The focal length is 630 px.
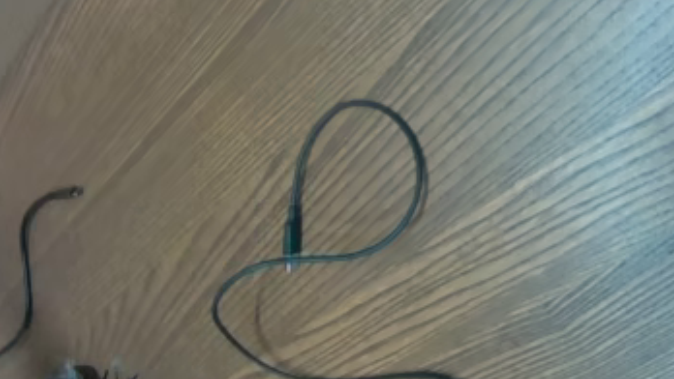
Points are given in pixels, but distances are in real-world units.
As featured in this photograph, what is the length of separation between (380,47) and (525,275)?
0.181 meters

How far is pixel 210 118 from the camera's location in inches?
20.79

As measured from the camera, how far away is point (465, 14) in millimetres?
388

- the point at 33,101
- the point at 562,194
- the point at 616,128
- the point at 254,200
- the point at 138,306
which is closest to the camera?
the point at 616,128

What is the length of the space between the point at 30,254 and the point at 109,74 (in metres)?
0.232

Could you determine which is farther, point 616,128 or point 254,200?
point 254,200

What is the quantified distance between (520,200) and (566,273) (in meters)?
0.054

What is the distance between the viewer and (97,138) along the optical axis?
613 mm

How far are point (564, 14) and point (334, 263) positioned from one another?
0.798ft

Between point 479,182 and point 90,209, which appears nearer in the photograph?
point 479,182

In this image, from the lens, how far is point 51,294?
691 millimetres

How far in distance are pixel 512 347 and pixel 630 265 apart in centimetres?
9.7

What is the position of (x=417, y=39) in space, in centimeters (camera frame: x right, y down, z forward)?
(5.4, -9.9, 41.1)

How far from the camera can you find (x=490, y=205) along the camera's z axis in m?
0.398

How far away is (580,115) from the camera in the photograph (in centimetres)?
35.6

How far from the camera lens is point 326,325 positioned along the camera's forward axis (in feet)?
1.609

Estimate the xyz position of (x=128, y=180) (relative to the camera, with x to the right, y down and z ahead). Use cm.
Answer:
(-18.2, -0.8, 59.7)

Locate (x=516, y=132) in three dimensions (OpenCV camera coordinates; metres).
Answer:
(0.112, -0.036, 0.381)

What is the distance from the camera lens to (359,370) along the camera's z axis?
0.479 m

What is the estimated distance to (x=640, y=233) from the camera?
346 mm

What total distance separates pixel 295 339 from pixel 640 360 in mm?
263

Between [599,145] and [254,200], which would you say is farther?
[254,200]

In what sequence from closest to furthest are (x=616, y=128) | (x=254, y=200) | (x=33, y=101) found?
(x=616, y=128) < (x=254, y=200) < (x=33, y=101)
